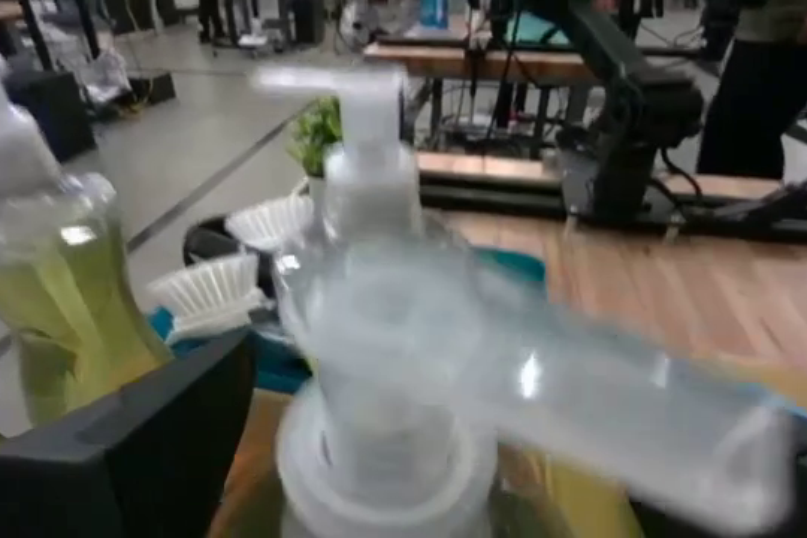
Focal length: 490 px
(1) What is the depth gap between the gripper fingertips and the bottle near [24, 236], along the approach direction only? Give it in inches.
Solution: The bottle near [24, 236] is 2.7in ahead.
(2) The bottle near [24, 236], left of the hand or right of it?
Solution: Left, as far as I can tell.
